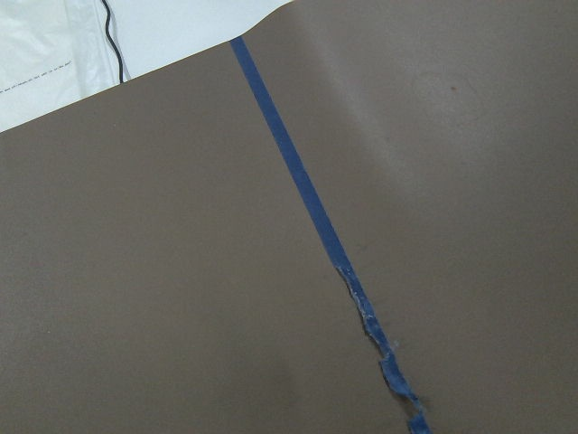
Please tell me whether the spot at <457, 71> or the spot at <57, 71> is farther from the camera. -> spot at <57, 71>
How far does the spot at <263, 366> lie from the point of view of this shot? Use meters. Digits only. -> 0.240
Tell me the distance from the camera to the spot at <42, 330>. Use meters. Digits only. -> 0.264
How far does the camera sit from the spot at <136, 404>? Use meters. Digits only. -> 0.242
Estimate how far from the lens the spot at <291, 401> is. Use meters. Digits only. -> 0.232
